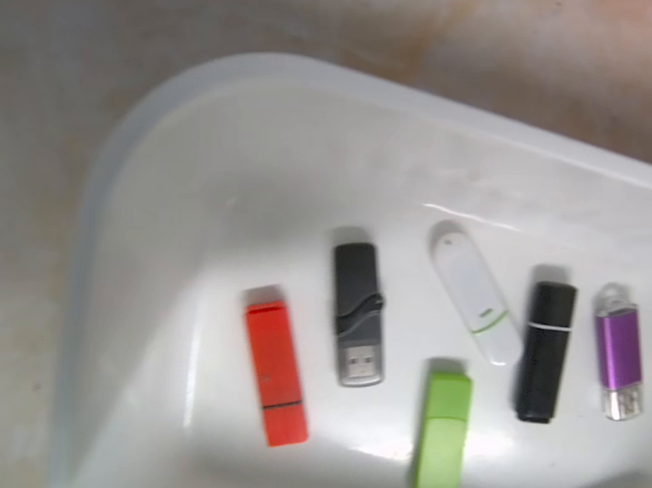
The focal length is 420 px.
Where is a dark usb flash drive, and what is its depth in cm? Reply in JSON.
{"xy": [553, 306], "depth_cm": 17.9}
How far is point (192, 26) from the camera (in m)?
0.16
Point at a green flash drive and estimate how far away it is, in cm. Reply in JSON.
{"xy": [447, 400], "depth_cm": 18.1}
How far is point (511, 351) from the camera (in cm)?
18.5
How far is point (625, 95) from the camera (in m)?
0.18
